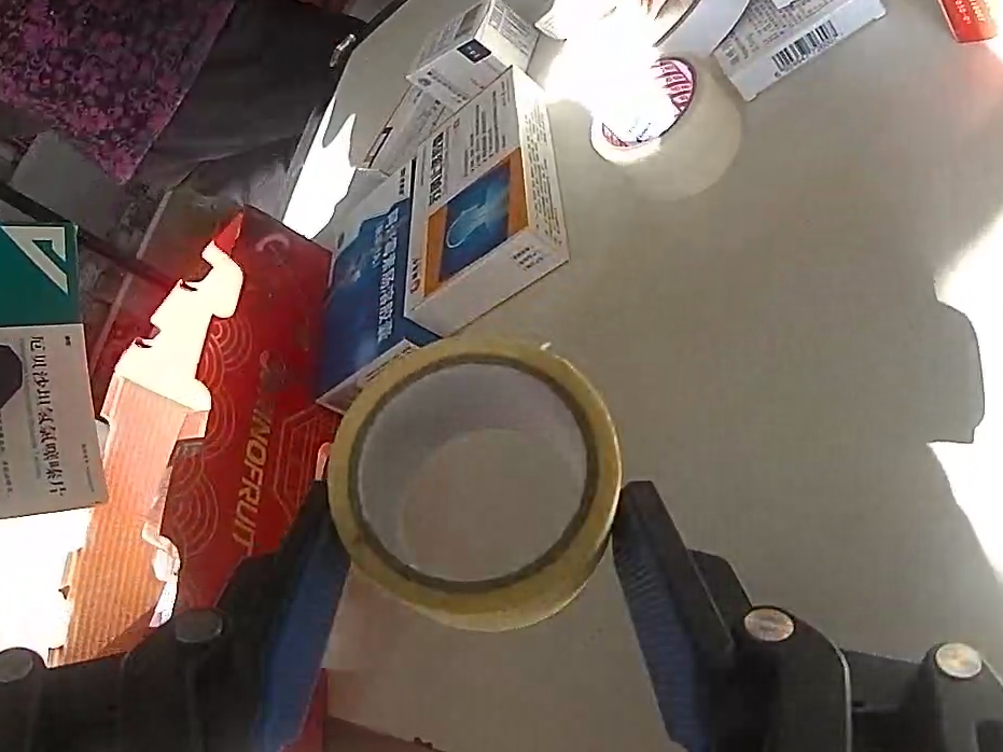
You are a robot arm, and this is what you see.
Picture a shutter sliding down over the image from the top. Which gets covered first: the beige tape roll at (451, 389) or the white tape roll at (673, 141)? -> the white tape roll
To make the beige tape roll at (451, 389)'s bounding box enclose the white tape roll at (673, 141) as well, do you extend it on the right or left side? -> right
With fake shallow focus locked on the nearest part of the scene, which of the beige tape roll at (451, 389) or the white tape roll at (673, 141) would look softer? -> the white tape roll
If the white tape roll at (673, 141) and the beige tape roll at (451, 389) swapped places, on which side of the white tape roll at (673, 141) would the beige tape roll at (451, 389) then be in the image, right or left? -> right
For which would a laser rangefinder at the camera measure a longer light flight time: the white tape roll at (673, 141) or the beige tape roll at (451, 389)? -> the white tape roll
